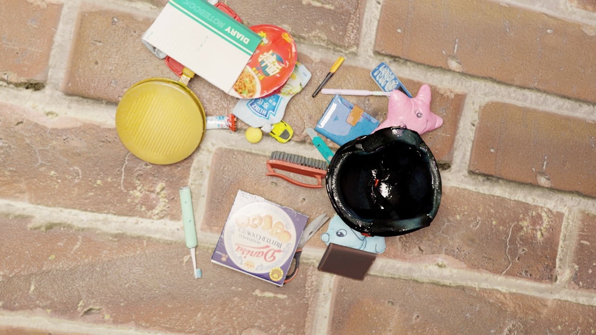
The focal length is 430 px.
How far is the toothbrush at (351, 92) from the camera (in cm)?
105.2
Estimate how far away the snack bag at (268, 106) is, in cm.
101.1
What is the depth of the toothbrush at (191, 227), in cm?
101.3
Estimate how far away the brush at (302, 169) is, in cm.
102.5
